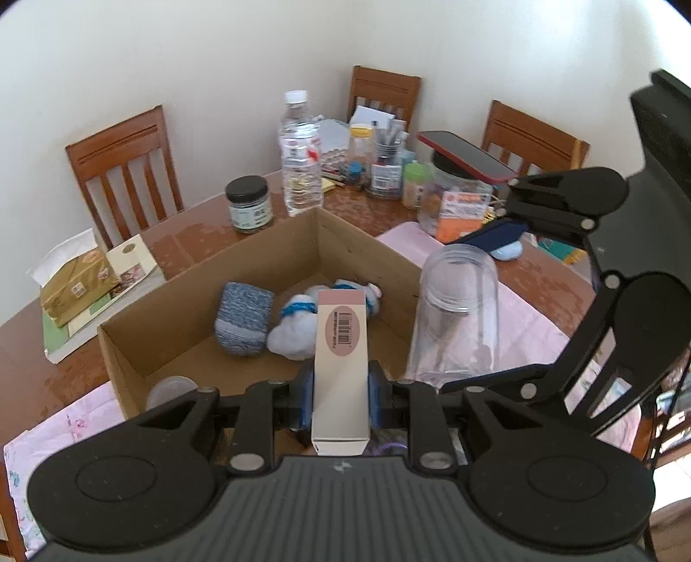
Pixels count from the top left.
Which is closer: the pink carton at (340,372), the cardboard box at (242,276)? Going with the pink carton.
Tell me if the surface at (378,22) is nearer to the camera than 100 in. yep
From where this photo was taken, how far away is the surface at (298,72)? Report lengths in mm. 1173 mm or so.
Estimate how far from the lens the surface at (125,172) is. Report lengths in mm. Its depth is about 917 mm.
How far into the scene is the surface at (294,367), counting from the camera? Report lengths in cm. The surface at (294,367) sits about 34.9 cm away.
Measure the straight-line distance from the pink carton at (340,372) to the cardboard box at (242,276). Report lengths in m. Around 0.258 m.
